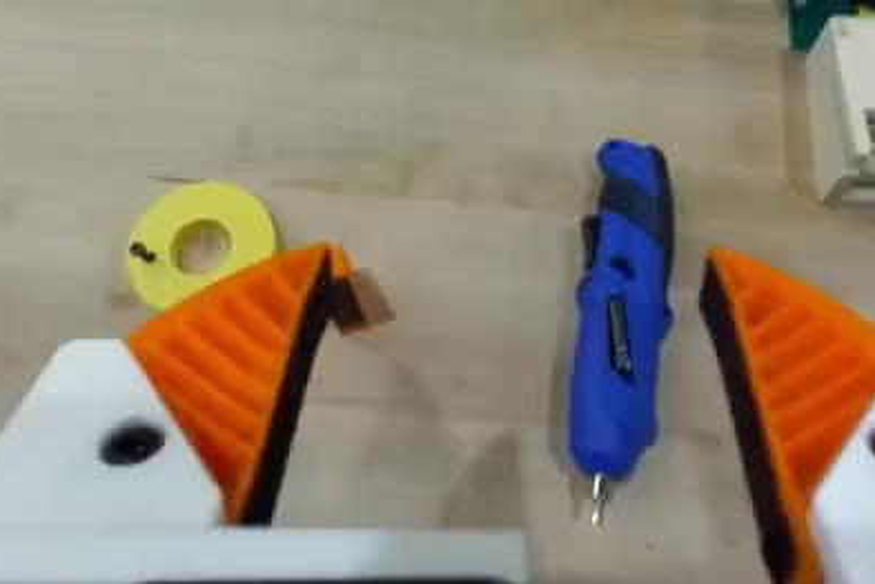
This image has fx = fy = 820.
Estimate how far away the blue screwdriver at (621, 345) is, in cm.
48.2
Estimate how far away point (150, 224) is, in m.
0.50
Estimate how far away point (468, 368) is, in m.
0.48
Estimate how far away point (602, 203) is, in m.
0.49
